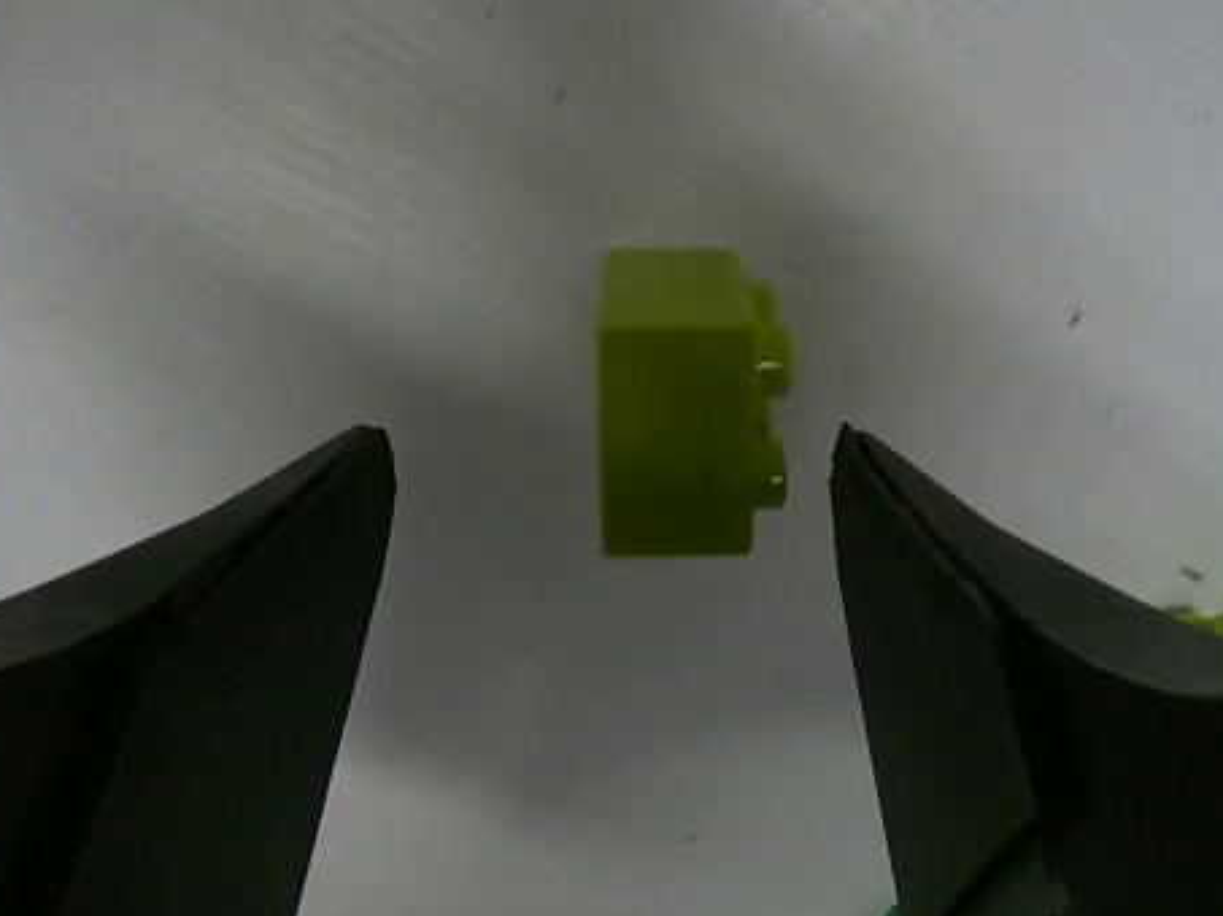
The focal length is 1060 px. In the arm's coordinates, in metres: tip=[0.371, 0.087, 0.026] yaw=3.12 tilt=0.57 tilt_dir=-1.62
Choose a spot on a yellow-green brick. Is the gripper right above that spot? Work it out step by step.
Yellow-green brick: pixel (684, 403)
Where the gripper would land: (609, 455)
Error right in the picture ≈ 0.009 m
Error up in the picture ≈ 0.015 m
Picture right, in the arm's axes = (cos(yaw), sin(yaw)) = (cos(3.12), sin(3.12)) = (-1.000, 0.022)
Picture up, in the arm's axes = (-sin(yaw), cos(yaw)) = (-0.022, -1.000)
Move = error right × picture right + error up × picture up = 0.009 × (-1.000, 0.022) + 0.015 × (-0.022, -1.000) = (-0.009, -0.015) m
Target = tip + move = (0.371, 0.087) + (-0.009, -0.015) = (0.362, 0.072) m
Length of the move = √((-0.009)² + (-0.015)²) = 0.017 m
Lined up (within 0.02 m)? 0.017 < 0.02, so yes
